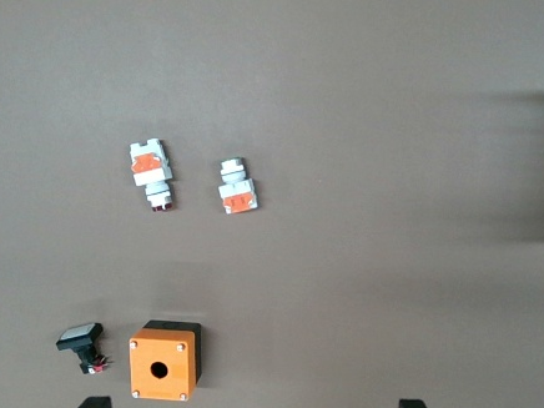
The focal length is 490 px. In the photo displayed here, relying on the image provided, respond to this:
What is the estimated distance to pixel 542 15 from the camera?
53.4cm

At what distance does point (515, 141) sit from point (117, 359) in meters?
0.57

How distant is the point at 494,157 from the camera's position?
55.6 cm

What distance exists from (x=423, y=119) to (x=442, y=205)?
0.10m

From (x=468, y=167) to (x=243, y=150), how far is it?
0.26m

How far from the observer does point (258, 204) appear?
593 millimetres

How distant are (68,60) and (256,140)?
246mm

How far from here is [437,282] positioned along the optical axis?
578 mm

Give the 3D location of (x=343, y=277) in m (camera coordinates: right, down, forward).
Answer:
(0.089, 0.092, 0.591)

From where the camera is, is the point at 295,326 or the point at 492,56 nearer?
the point at 492,56

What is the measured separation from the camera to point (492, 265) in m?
0.57

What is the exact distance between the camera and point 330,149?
57.6 centimetres

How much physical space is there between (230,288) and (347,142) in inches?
9.10

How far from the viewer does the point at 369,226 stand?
1.904 feet

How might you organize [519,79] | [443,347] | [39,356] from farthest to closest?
1. [39,356]
2. [443,347]
3. [519,79]

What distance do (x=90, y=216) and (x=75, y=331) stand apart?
0.502ft

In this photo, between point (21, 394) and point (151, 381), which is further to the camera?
point (21, 394)

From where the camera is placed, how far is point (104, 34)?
0.59 metres

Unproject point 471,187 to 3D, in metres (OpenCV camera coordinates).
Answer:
(0.233, -0.018, 0.562)

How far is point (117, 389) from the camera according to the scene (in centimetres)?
64.3

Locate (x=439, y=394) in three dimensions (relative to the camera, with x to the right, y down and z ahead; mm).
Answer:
(215, 245, 594)

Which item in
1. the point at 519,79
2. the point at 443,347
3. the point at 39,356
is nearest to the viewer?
the point at 519,79

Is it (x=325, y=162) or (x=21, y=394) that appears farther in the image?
(x=21, y=394)
